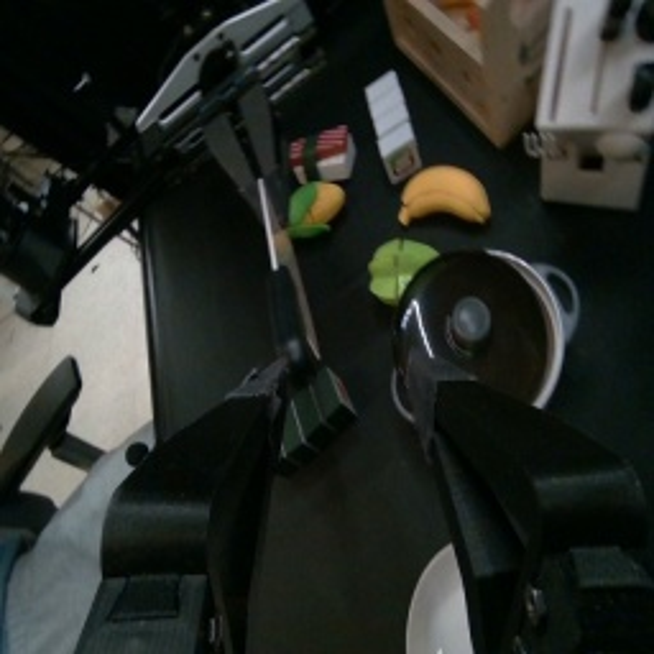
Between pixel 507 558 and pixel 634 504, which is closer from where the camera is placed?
pixel 634 504

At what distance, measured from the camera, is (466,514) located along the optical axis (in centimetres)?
11.1

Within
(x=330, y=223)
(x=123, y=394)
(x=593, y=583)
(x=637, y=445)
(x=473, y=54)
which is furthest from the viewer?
(x=123, y=394)

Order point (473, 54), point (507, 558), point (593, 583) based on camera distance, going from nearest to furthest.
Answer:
point (593, 583), point (507, 558), point (473, 54)

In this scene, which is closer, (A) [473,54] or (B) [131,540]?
(B) [131,540]

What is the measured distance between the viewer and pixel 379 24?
0.50m

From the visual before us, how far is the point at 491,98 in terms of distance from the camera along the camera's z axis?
1.114 feet

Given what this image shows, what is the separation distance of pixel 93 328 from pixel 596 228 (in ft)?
6.12

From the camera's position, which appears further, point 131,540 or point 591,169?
point 591,169

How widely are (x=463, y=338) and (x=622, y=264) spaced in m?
0.14

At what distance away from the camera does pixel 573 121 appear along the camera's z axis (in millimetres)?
262

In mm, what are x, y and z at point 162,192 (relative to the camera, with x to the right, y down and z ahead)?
(-252, -150, 604)

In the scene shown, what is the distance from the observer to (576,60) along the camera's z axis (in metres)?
0.27

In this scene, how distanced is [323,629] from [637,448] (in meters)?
0.24

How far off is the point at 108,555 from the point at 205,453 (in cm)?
2.4

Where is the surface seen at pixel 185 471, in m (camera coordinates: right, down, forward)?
(-0.030, 0.023, 0.085)

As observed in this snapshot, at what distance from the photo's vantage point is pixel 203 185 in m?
0.56

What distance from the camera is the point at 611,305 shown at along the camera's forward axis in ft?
0.94

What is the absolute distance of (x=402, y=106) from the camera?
389 mm

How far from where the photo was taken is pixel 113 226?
1.970 feet

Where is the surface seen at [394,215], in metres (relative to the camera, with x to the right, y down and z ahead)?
(0.064, -0.080, 0.392)

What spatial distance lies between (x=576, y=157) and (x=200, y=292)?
1.289 ft

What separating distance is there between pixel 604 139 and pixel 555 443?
24.4 centimetres
